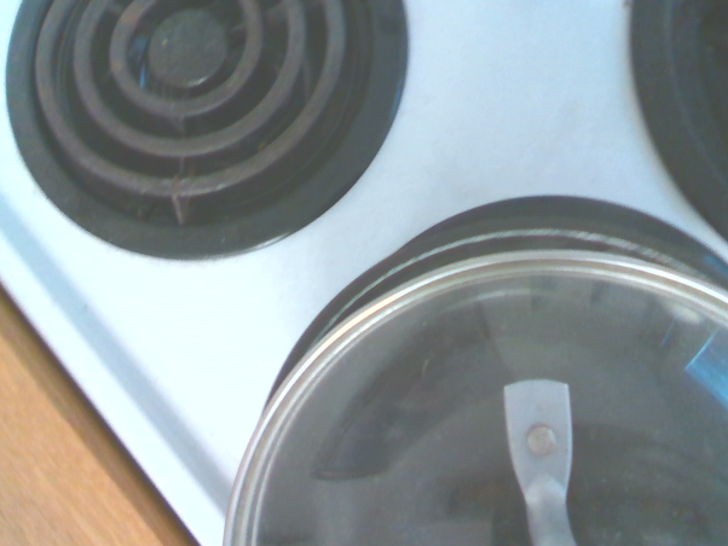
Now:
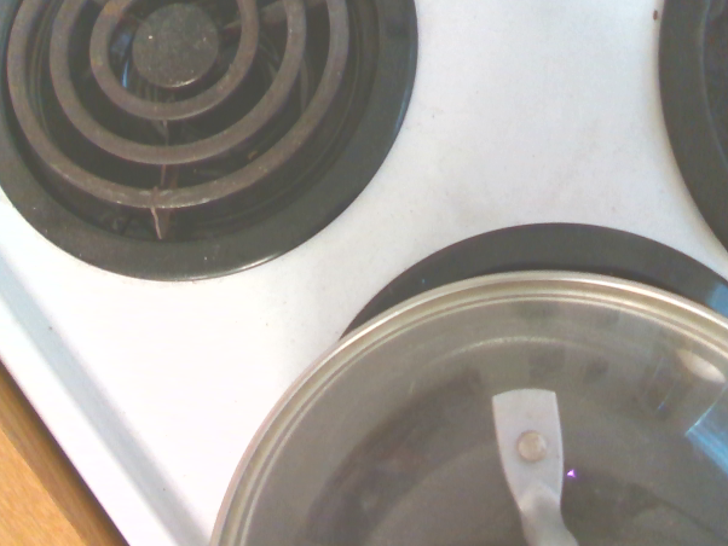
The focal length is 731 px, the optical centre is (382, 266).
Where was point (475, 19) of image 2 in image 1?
[461, 12]
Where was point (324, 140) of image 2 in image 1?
[327, 128]
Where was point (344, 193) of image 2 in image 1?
[346, 176]
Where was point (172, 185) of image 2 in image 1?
[190, 174]
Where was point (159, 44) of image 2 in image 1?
[172, 47]
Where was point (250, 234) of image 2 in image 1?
[263, 217]
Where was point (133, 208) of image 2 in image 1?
[156, 196]
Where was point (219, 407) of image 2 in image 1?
[240, 374]
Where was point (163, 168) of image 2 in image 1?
[182, 159]
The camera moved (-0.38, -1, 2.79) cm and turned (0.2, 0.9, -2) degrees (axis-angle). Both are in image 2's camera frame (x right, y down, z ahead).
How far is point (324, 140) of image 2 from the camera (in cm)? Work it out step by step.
In image 1: (327, 128)
Lens distortion: small
With the camera's turn undone = (327, 128) rotated by (-0.2, -0.9, 2) degrees = (320, 128)
Parallax in y = 128 − 140 = -12 px
Pixels from centre = 128 − 266 = -138 px
Depth = (focal length × move down − pixels from centre × move ahead) / parallax = (731 × (-1) − (-138) × 2.79) / (-12) = (-731 − (-385.02)) / (-12) = -345.98 / (-12) = 28.8 cm
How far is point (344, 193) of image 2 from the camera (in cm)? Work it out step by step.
In image 1: (346, 176)
Lens distortion: small
With the camera's turn undone = (346, 176) rotated by (-0.2, -0.9, 2) degrees = (338, 177)
Parallax in y = 177 − 193 = -16 px
Pixels from centre = 177 − 266 = -89 px
Depth = (focal length × move down − pixels from centre × move ahead) / parallax = (731 × (-1) − (-89) × 2.79) / (-16) = (-731 − (-248.31)) / (-16) = -482.69 / (-16) = 30.2 cm
